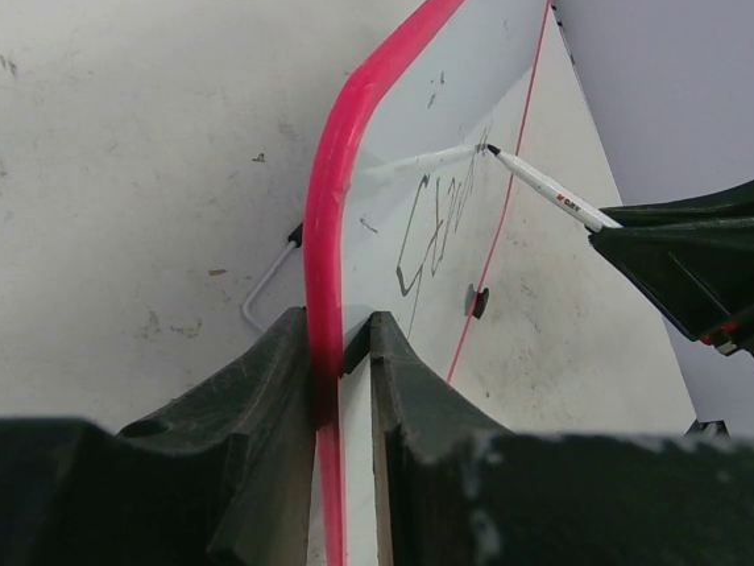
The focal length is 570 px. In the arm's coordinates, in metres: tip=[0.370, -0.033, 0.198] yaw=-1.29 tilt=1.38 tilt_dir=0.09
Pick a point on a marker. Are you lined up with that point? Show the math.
Marker: pixel (581, 210)
Spot straight below the gripper: (85, 405)
Error right in the picture ≈ 0.173 m
Error up in the picture ≈ 0.101 m
Picture right, in the arm's axes = (cos(yaw), sin(yaw)) = (cos(-1.29), sin(-1.29)) = (0.277, -0.961)
Picture up, in the arm's axes = (-sin(yaw), cos(yaw)) = (0.961, 0.277)
Move = error right × picture right + error up × picture up = 0.173 × (0.277, -0.961) + 0.101 × (0.961, 0.277) = (0.145, -0.138) m
Goal = tip + move = (0.370, -0.033) + (0.145, -0.138) = (0.515, -0.171) m
Distance to move = √(0.145² + (-0.138)²) = 0.200 m
Lined up (within 0.02 m)? 0.200 ≥ 0.02, so no
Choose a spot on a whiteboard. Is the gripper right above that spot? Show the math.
Whiteboard: pixel (406, 186)
Spot straight below the gripper: (85, 405)
Error right in the picture ≈ 0.001 m
Error up in the picture ≈ 0.031 m
Picture right, in the arm's axes = (cos(yaw), sin(yaw)) = (cos(-1.29), sin(-1.29)) = (0.277, -0.961)
Picture up, in the arm's axes = (-sin(yaw), cos(yaw)) = (0.961, 0.277)
Move = error right × picture right + error up × picture up = 0.001 × (0.277, -0.961) + 0.031 × (0.961, 0.277) = (0.030, 0.008) m
Goal = tip + move = (0.370, -0.033) + (0.030, 0.008) = (0.400, -0.025) m
Distance to move = √(0.030² + 0.008²) = 0.031 m
Lined up (within 0.02 m)? 0.031 ≥ 0.02, so no
